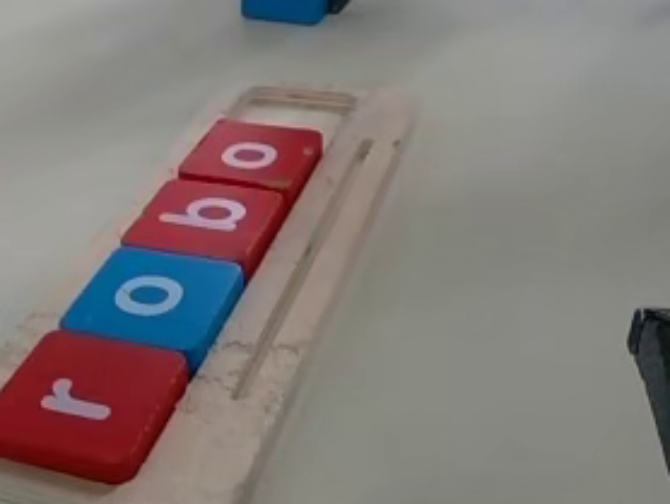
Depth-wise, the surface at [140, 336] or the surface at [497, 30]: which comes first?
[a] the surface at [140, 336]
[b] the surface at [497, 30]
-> a
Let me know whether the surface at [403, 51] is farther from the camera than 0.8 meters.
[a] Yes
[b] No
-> b
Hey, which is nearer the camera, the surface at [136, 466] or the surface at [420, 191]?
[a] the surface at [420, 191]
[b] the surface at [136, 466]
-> b
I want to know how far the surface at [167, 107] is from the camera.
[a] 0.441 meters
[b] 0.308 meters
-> b
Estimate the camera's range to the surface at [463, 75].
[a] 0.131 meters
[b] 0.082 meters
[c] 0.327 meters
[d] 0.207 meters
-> c
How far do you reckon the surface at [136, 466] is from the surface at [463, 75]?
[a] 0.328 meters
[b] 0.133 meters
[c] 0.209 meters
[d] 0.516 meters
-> c
